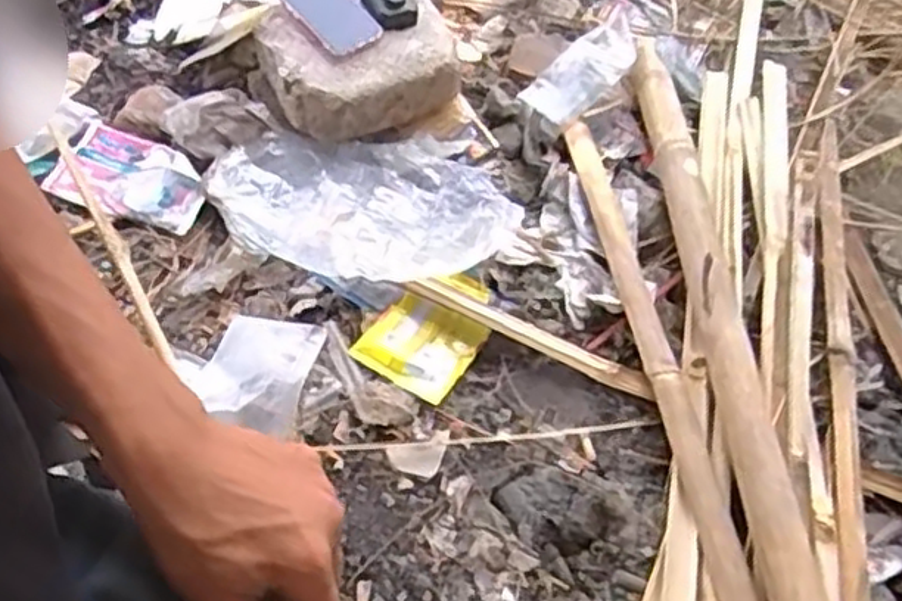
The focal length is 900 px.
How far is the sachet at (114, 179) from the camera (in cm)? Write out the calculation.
Edges: (57, 164), (198, 215)
Real size: about 16.6 cm
Apparent size = sqrt((198 - 57)^2 + (215 - 164)^2) = 150 px
Distance = focal length * real size / apparent size = 900 * 16.6 / 150 = 99.6 cm
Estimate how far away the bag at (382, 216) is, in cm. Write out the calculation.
Edges: (204, 191), (523, 218)
Real size: about 34.3 cm
Apparent size = sqrt((523 - 204)^2 + (218 - 191)^2) = 320 px
Distance = focal length * real size / apparent size = 900 * 34.3 / 320 = 96.5 cm
